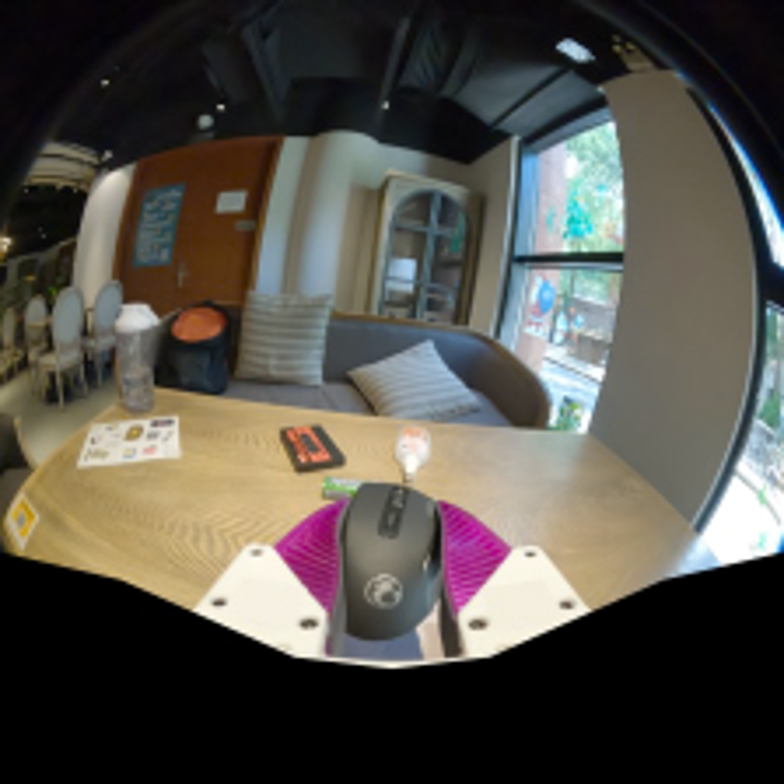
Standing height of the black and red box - 17 millimetres
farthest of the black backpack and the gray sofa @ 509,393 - The gray sofa
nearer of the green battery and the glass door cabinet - The green battery
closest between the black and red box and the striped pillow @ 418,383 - The black and red box
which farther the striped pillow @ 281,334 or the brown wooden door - The brown wooden door
